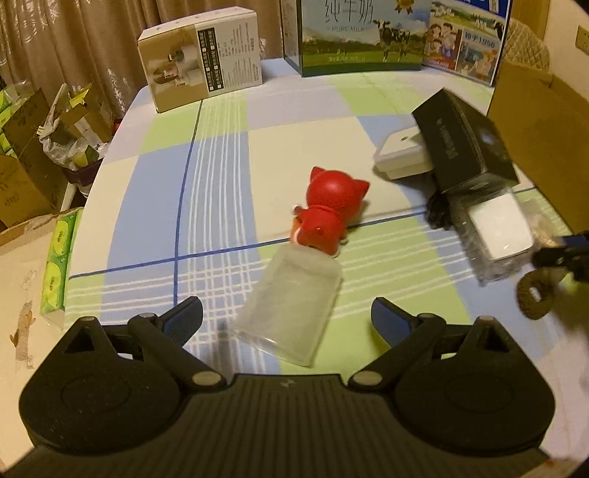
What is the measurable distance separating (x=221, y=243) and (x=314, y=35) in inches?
14.56

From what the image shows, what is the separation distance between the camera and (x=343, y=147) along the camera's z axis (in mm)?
296

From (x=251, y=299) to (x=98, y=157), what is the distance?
846mm

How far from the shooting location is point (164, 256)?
22.1 cm

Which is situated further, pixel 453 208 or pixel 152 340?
pixel 453 208

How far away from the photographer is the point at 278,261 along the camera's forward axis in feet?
0.70

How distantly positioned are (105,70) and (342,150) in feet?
4.48

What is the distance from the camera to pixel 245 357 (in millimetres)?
170

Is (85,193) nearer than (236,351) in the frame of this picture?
No

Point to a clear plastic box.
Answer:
(291, 305)

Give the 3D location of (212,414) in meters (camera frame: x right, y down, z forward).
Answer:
(-0.016, 0.038, 0.047)

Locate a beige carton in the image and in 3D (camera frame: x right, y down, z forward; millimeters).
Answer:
(203, 70), at (-129, -249, 350)

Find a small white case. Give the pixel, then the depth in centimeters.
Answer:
(401, 153), 22.8 centimeters

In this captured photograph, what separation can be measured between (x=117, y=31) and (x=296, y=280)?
4.657ft

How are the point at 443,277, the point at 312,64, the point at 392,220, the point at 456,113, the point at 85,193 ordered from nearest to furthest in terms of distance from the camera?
the point at 456,113
the point at 443,277
the point at 392,220
the point at 312,64
the point at 85,193

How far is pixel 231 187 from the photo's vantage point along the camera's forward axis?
0.27 m

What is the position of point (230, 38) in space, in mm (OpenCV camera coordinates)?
(-84, -289, 326)

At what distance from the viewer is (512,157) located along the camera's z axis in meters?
0.28

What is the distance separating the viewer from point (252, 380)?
6.0cm

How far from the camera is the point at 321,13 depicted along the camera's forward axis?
12.92 inches

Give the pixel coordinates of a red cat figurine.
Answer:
[331,213]
